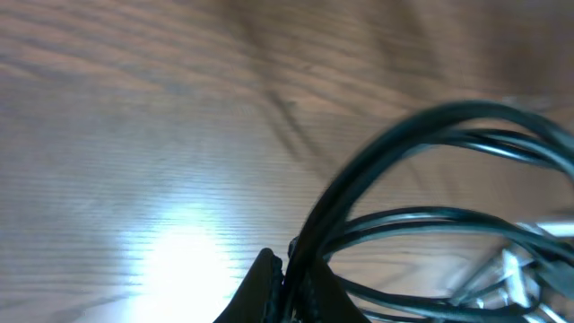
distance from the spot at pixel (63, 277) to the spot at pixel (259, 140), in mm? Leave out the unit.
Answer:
204
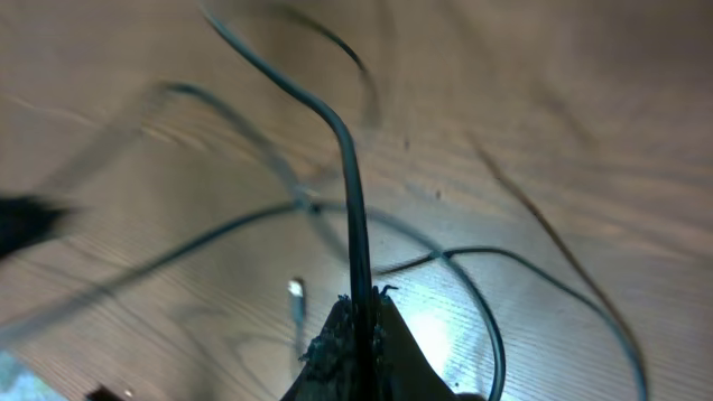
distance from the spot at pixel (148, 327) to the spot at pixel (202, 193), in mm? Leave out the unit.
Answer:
213
